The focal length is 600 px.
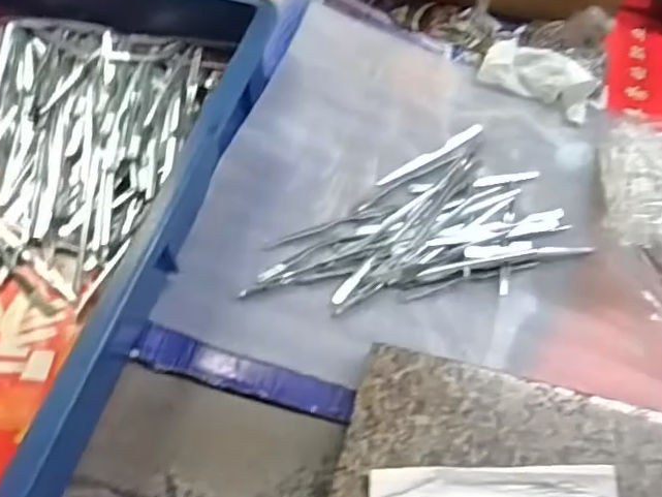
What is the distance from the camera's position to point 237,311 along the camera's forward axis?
0.41 meters

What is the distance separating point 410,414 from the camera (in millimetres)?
349

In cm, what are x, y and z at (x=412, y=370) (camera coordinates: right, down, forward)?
(5.0, 7.1, 36.0)

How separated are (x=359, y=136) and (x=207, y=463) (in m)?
0.26

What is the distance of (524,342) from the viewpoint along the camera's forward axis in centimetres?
39.9

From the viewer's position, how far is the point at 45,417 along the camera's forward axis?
0.31m

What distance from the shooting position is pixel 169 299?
0.41m

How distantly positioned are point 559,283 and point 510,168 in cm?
10.3

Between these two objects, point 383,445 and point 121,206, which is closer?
point 383,445

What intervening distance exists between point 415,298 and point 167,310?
163 millimetres

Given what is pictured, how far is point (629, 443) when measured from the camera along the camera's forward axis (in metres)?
0.34

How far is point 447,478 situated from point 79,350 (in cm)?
20.0

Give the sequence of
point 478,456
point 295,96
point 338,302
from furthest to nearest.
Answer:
1. point 295,96
2. point 338,302
3. point 478,456

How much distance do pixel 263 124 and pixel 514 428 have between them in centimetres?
29.2

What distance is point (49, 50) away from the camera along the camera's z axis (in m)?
0.51

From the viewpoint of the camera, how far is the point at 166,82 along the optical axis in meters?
0.49

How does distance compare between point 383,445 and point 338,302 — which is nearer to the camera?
point 383,445

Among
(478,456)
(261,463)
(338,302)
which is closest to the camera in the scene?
(478,456)

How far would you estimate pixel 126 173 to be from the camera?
440 millimetres

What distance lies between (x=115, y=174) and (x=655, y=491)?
39.7 cm

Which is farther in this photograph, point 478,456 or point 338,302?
point 338,302

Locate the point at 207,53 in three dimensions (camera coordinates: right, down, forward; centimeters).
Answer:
(-10.2, -16.5, 50.3)

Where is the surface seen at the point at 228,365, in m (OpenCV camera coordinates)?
(-0.061, 0.071, 0.397)
